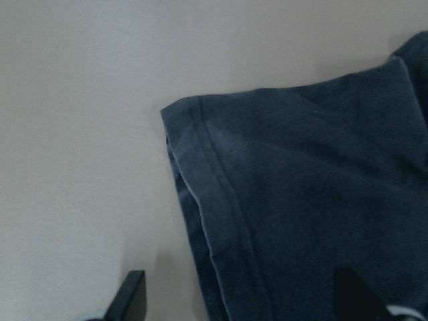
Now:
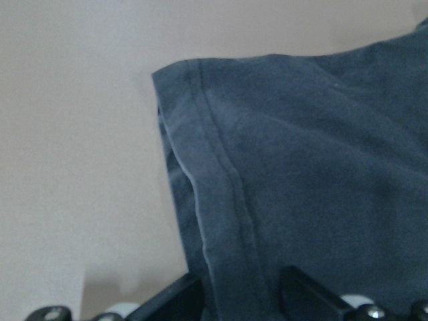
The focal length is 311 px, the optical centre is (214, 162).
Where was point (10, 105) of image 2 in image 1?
[34, 130]
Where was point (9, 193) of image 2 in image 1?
[32, 202]
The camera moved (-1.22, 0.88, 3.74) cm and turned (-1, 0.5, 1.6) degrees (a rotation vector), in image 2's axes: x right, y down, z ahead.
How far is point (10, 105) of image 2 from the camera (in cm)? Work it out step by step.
In image 1: (34, 130)
Lens distortion: small
With the camera's turn undone = (34, 130) rotated by (1, -0.5, -1.6) degrees = (29, 129)
Shift in y = 129 - 105 = 24 px
Pixels from centre = 129 - 162 = -33 px
Depth = (focal length × move down - pixels from centre × move ahead) / shift = (311 × 0.88 - (-33) × 3.74) / 24 = (273.68 - (-123.42)) / 24 = 397.1 / 24 = 16.5 cm
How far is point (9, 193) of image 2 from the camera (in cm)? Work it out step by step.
In image 1: (32, 202)
Lens distortion: small
With the camera's turn undone = (32, 202) rotated by (1, -0.5, -1.6) degrees = (30, 202)
Shift in x = 30 - 9 = 21 px
Pixels from centre = 30 - 214 = -184 px
Depth = (focal length × move right - pixels from centre × move ahead) / shift = (311 × (-1.22) - (-184) × 3.74) / 21 = (-379.42 - (-688.16)) / 21 = 308.74 / 21 = 14.7 cm
